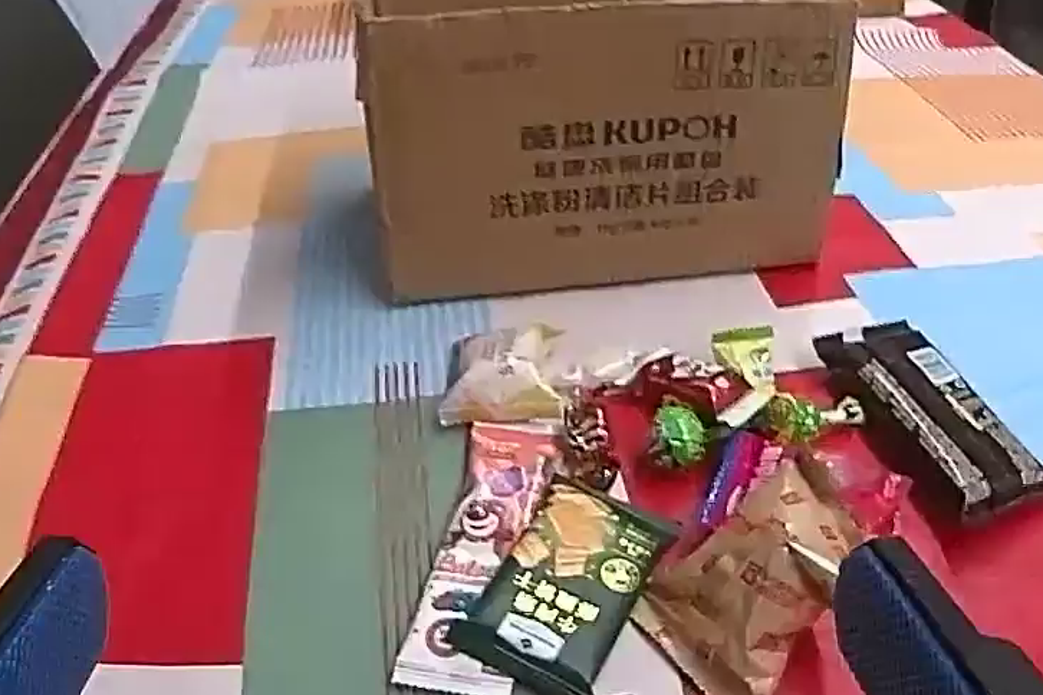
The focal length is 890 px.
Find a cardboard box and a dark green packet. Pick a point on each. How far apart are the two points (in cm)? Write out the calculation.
Cardboard box: pixel (637, 104), depth ≈ 39.0 cm
Dark green packet: pixel (549, 616), depth ≈ 27.7 cm
Gap in the image plane ≈ 19.9 cm
Depth gap = 39.0 - 27.7 = 11.3 cm
Straight-line distance = √(gap in the image plane² + depth gap²) = √(19.9² + 11.3²) = 22.9 cm
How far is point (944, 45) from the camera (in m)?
0.741
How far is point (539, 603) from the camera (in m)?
0.281
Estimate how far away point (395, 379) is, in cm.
40.6
